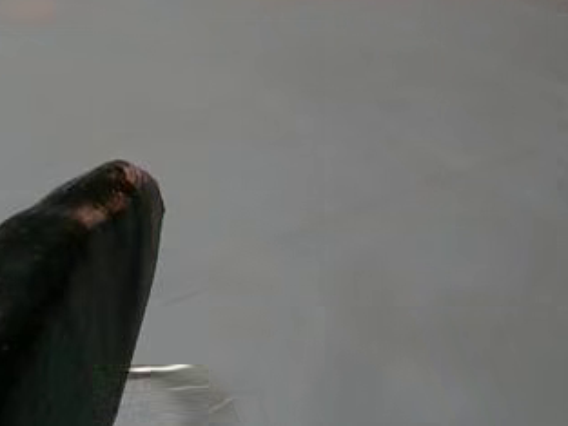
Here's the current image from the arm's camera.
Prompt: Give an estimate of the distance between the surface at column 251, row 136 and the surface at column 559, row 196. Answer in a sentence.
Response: A straight line from the surface at column 251, row 136 to the surface at column 559, row 196 would be 16 cm long.

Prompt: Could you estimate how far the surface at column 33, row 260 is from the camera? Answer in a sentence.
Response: The depth of the surface at column 33, row 260 is 7 cm.

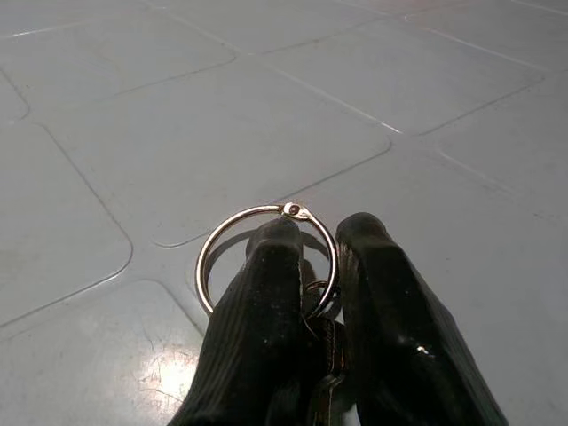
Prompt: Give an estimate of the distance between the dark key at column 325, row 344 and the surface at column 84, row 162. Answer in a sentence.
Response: A straight line from the dark key at column 325, row 344 to the surface at column 84, row 162 would be 13 cm long.

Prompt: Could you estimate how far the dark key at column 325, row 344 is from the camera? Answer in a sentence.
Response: The depth of the dark key at column 325, row 344 is 9 cm.

